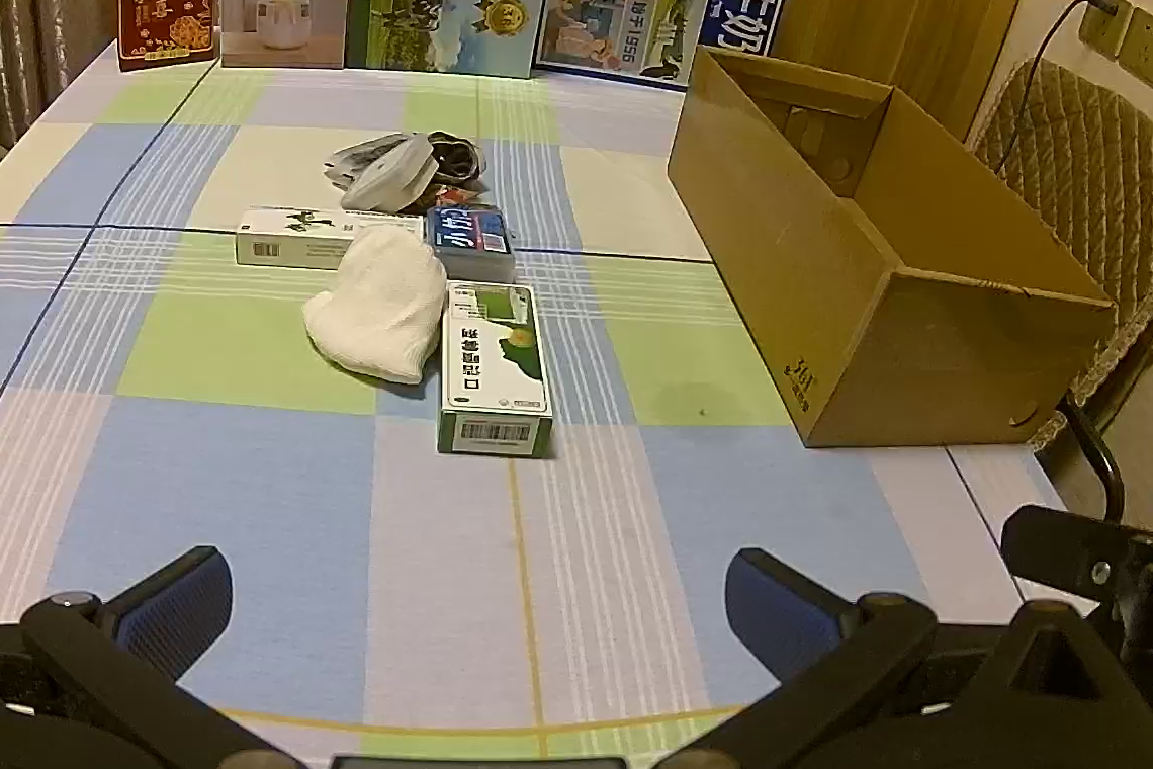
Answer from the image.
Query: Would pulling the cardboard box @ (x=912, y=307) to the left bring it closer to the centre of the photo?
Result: Yes
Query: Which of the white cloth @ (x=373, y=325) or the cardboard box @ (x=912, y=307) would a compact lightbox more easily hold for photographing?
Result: The white cloth
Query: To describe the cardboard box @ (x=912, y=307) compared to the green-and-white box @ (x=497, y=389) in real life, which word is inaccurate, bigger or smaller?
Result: Smaller
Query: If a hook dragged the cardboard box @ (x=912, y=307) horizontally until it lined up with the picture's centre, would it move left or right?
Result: Left
